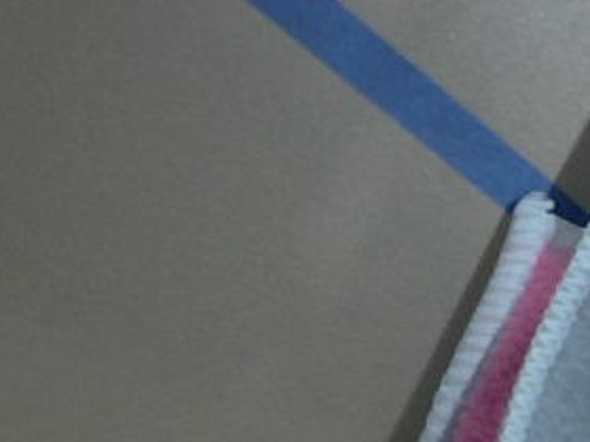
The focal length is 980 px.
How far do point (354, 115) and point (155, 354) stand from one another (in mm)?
54

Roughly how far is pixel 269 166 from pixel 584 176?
65 millimetres

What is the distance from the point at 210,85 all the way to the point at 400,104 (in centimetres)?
3.5

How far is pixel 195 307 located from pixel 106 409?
0.022 metres

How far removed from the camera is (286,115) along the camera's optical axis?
6.84 inches

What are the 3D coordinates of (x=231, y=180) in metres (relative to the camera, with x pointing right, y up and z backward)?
(-0.011, 0.007, -0.172)

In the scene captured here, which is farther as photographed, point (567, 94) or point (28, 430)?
point (567, 94)

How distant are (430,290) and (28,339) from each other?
70 mm

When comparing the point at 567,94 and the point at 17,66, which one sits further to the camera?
the point at 567,94

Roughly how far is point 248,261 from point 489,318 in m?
0.047

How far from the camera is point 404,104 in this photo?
0.180 metres

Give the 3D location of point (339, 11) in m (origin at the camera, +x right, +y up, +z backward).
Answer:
(0.008, 0.038, -0.175)

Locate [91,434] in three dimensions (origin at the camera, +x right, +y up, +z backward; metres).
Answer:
(-0.033, -0.035, -0.169)

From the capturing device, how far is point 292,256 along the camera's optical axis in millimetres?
176

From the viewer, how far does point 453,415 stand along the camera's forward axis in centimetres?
18.0

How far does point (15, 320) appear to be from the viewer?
0.539 ft

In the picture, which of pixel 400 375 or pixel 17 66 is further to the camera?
pixel 400 375

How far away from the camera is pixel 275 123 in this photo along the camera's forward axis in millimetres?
173

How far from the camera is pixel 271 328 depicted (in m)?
0.175

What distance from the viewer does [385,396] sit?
18.1 cm

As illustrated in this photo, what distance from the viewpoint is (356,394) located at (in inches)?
7.09
